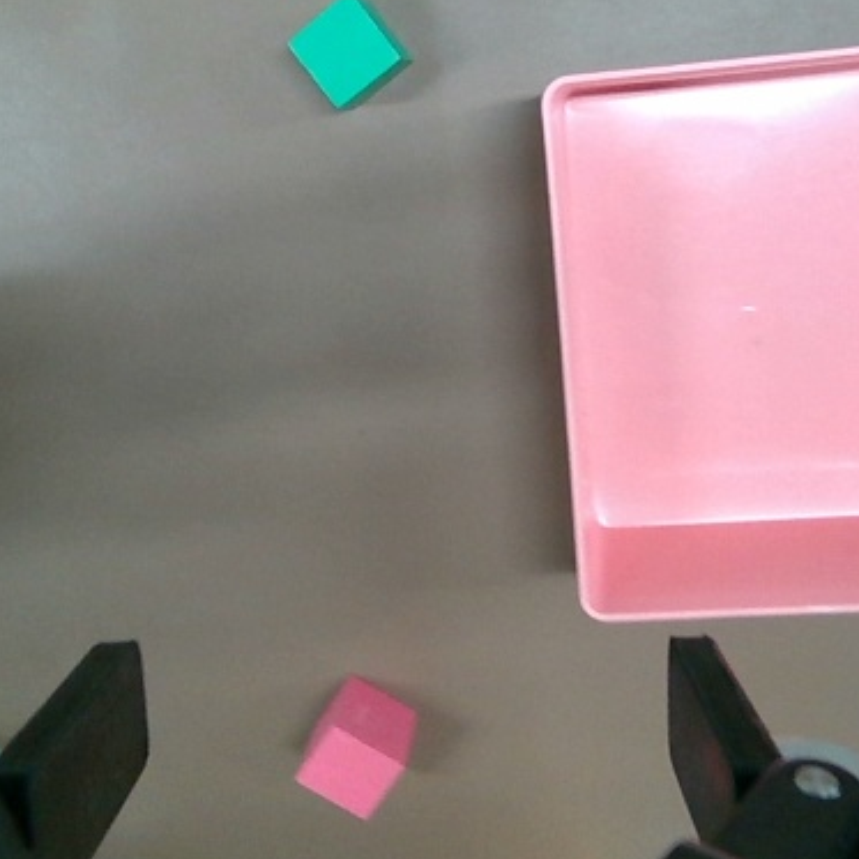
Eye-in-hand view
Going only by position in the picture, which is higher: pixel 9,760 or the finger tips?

The finger tips.

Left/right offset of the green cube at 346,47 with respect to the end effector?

5.5 centimetres left.

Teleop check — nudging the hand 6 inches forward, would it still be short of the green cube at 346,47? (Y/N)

Y

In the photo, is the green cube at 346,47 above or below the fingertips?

Above.

